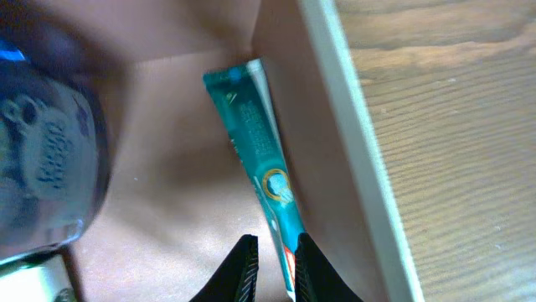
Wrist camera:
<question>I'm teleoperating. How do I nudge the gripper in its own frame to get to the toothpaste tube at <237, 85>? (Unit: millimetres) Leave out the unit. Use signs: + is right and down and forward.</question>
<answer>[-17, -39, 81]</answer>
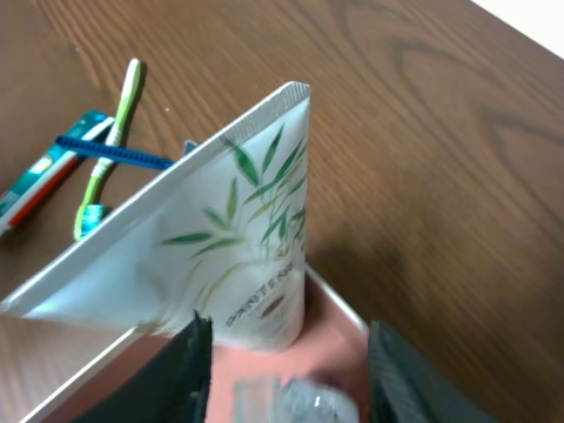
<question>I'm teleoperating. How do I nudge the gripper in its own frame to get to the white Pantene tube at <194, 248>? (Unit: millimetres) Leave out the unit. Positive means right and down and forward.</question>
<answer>[-24, -23, 11]</answer>
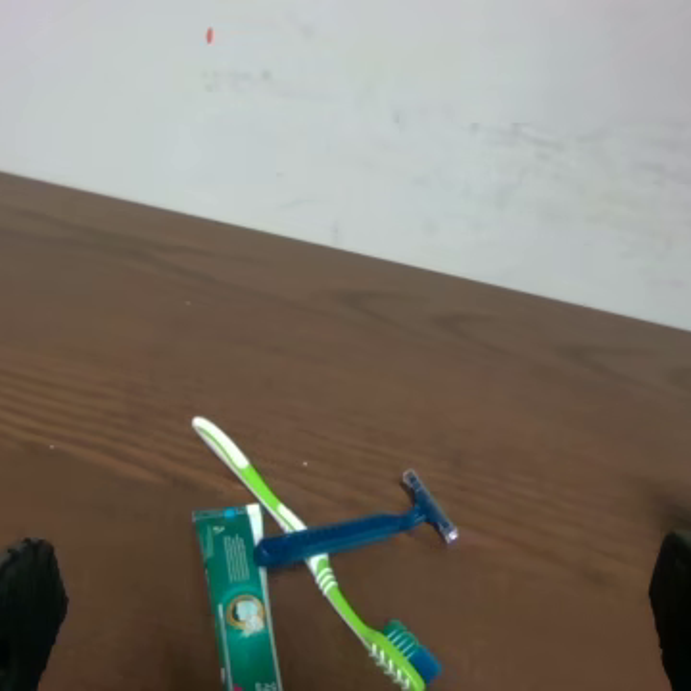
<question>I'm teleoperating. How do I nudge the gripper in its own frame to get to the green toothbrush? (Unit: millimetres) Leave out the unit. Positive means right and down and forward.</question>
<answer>[17, 153, 108]</answer>
